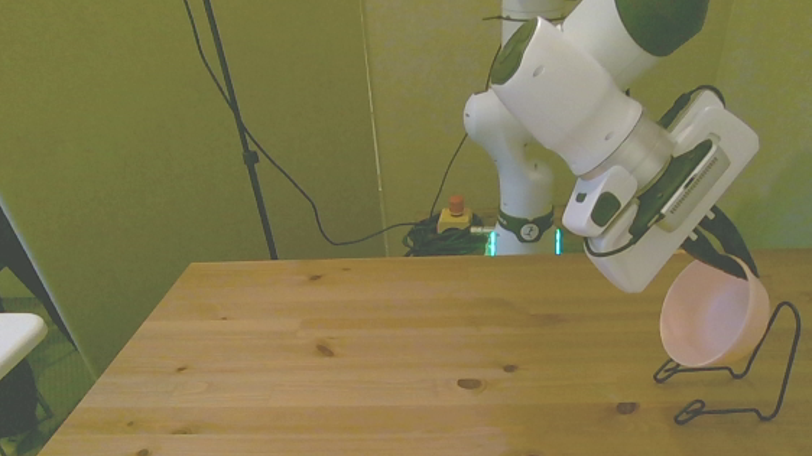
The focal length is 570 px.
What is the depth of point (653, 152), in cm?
51.9
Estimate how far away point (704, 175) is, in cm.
55.6
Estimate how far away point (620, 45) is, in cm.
52.5
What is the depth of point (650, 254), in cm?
56.6
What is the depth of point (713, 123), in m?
0.546
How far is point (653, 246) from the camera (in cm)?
56.4
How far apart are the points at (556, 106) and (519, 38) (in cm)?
6.9
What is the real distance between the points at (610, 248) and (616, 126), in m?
0.115
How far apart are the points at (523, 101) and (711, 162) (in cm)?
19.8
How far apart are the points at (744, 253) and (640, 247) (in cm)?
11.7
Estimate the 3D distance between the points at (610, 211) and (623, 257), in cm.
5.3
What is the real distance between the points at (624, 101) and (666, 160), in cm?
6.6
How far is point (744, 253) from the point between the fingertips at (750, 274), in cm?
3.2
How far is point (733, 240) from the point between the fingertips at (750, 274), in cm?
5.1
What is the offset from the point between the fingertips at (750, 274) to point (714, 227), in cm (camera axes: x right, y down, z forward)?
-5.2, -4.7, -2.8
